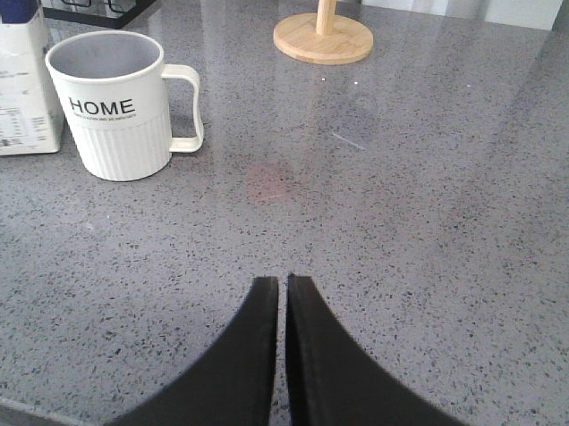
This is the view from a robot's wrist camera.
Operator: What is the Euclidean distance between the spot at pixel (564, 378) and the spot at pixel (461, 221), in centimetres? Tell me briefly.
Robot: 13.2 centimeters or so.
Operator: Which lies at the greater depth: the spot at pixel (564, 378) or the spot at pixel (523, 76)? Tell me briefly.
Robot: the spot at pixel (523, 76)
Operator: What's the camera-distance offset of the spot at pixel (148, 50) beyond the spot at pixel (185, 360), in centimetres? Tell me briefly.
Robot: My estimate is 8.7 centimeters.
